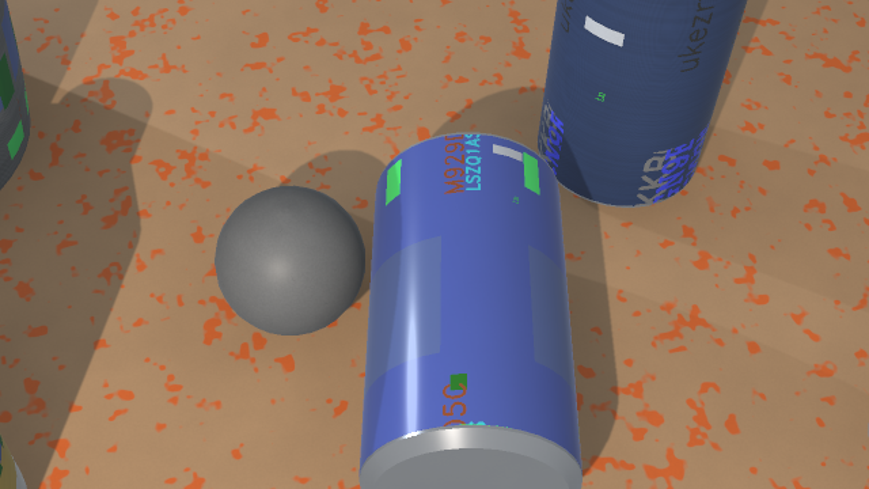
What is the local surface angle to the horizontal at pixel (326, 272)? 56°
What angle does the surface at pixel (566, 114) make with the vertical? 0°
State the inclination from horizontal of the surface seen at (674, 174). 90°
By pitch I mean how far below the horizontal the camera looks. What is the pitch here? 51°
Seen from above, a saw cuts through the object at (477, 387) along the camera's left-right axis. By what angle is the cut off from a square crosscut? 2°
